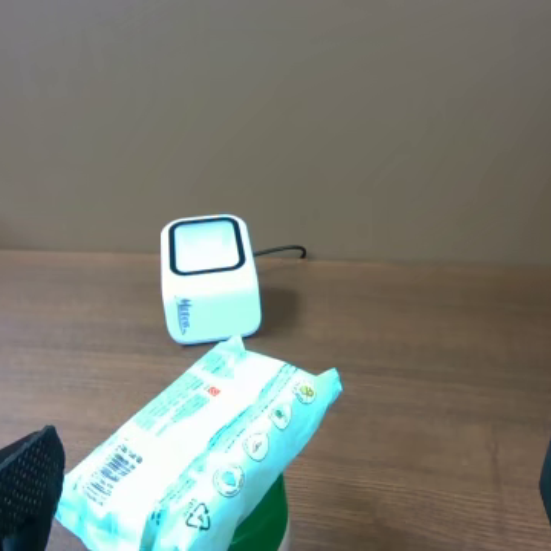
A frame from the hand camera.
[request] How much should the claw move across and up or down to aim at the pale green plastic packet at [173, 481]?
Options: 5 cm right, 8 cm up | 5 cm right, 8 cm down | 5 cm left, 8 cm down | 5 cm left, 8 cm up
[reply] 5 cm left, 8 cm down
